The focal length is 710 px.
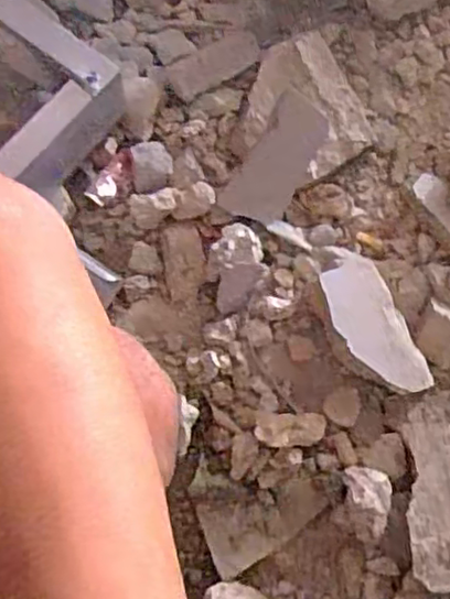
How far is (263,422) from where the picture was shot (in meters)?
0.615

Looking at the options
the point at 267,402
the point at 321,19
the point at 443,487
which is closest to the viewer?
the point at 443,487

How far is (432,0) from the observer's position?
0.737m

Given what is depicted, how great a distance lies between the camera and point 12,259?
0.248 meters

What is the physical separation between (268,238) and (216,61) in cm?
20.6

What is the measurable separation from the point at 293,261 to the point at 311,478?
192mm

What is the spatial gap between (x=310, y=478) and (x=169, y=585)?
1.369ft

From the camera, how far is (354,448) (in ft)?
2.057

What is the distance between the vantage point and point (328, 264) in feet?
2.147

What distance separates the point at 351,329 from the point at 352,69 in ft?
0.939

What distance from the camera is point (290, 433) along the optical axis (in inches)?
23.89

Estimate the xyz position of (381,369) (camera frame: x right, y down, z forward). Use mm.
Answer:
(133, 59, 615)

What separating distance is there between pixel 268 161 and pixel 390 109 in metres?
0.148

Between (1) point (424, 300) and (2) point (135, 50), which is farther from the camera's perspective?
(2) point (135, 50)

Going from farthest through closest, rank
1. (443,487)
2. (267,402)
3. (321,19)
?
1. (321,19)
2. (267,402)
3. (443,487)

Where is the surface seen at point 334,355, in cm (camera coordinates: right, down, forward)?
(9.7, 4.8, 63.6)

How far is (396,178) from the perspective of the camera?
70.3 centimetres

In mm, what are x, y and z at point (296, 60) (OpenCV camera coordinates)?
(73, -245, 707)

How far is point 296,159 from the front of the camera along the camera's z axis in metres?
0.688

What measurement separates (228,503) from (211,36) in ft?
1.524

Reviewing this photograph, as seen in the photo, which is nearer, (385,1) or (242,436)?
(242,436)

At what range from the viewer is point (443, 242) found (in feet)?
2.188

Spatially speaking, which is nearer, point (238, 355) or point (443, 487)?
point (443, 487)
